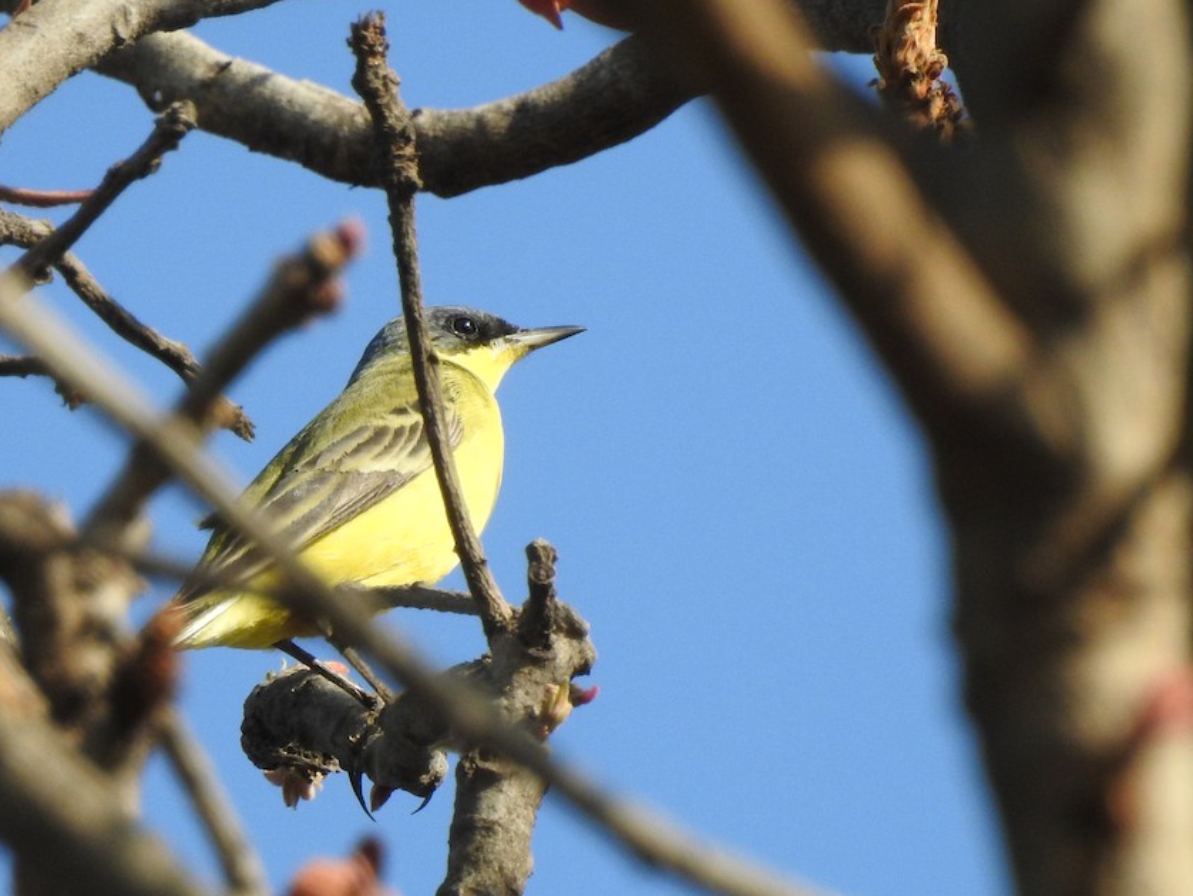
[request] Say which is more distant from the camera: the thin twig @ 469,698 or the bare branch @ 410,301. Use a full sentence.
[reply] Depth comparison of the thin twig @ 469,698 and the bare branch @ 410,301: the farther is the bare branch.
[request] Can you estimate how long the bare branch @ 410,301 is? Use a full sentence.
[reply] At its longest, the bare branch @ 410,301 measures roughly 14.7 cm.
